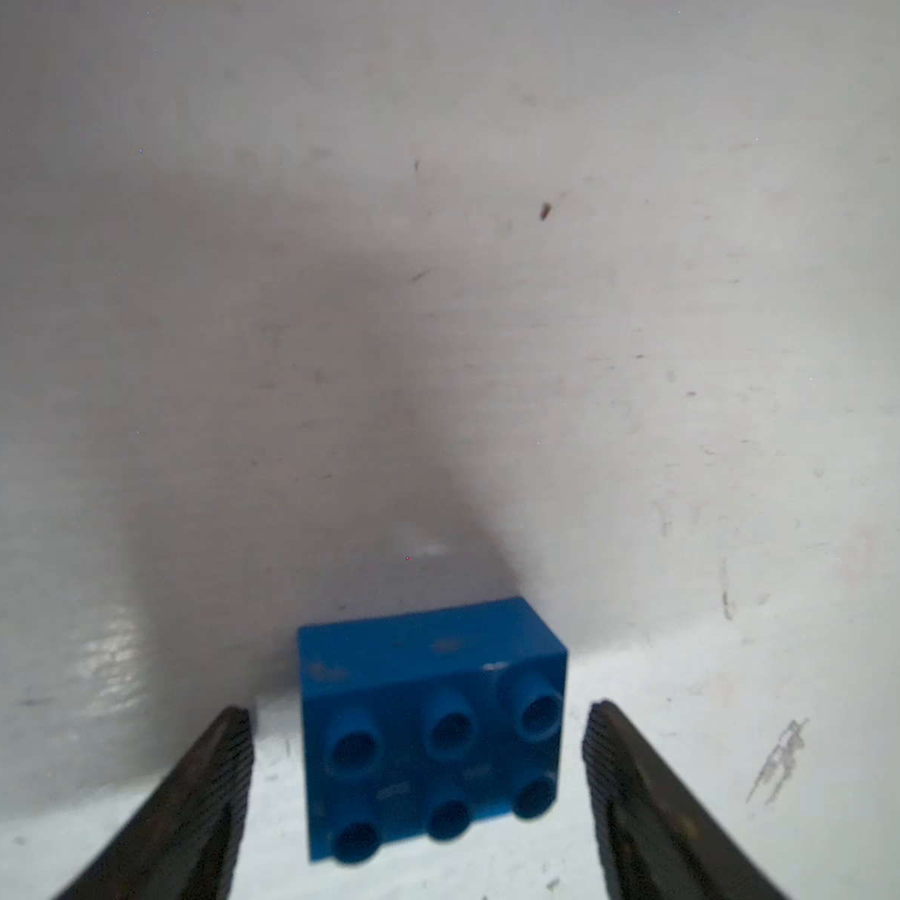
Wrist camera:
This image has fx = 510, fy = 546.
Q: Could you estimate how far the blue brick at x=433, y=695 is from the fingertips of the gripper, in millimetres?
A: 17 millimetres
